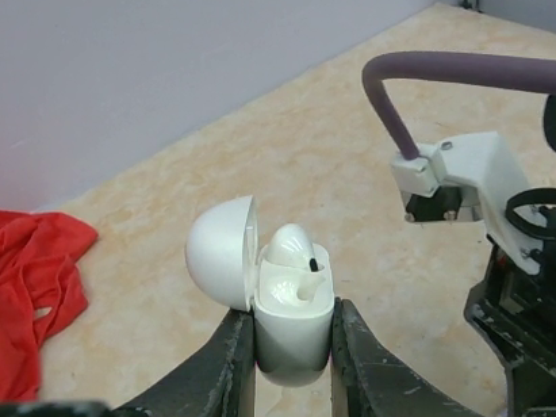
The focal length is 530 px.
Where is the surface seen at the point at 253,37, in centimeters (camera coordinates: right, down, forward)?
(-3.2, -22.8, 72.4)

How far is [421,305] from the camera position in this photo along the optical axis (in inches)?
17.70

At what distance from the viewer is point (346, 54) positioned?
81.8 centimetres

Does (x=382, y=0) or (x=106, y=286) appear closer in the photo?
(x=106, y=286)

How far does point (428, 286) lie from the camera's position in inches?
18.25

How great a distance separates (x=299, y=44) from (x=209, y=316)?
1.484 feet

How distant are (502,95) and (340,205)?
0.277 m

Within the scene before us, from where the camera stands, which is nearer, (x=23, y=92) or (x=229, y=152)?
(x=23, y=92)

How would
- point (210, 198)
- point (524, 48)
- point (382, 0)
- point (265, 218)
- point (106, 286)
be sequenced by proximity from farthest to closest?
point (382, 0)
point (524, 48)
point (210, 198)
point (265, 218)
point (106, 286)

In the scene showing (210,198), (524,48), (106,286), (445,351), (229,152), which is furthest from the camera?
(524,48)

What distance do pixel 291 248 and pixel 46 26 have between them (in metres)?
0.529

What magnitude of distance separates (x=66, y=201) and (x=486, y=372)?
0.517 meters

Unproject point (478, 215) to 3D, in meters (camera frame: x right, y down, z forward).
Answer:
(0.095, 0.004, 0.248)

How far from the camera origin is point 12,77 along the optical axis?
22.58 inches

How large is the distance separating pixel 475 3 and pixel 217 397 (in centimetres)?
98.4

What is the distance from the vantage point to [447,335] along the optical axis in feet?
1.387

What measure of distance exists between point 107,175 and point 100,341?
0.267m

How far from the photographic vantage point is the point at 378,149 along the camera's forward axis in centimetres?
62.6

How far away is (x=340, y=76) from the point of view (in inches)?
30.35

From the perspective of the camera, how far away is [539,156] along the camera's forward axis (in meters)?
0.567

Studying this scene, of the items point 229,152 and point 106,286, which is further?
point 229,152

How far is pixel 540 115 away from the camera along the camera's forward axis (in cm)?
62.2

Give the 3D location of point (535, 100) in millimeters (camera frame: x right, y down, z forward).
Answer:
(315, -131, 645)
